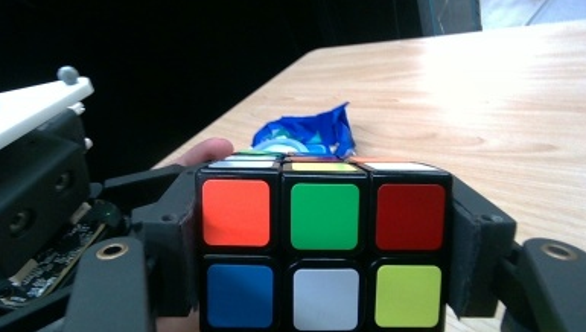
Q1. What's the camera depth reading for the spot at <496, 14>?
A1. 2.123 m

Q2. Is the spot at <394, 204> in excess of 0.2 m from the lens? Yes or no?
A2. no

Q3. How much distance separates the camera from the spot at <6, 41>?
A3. 0.830 m

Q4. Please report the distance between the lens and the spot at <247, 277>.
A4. 0.079 m

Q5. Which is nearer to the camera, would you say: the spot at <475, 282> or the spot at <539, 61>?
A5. the spot at <475, 282>

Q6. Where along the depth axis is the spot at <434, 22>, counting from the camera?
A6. 1.501 m

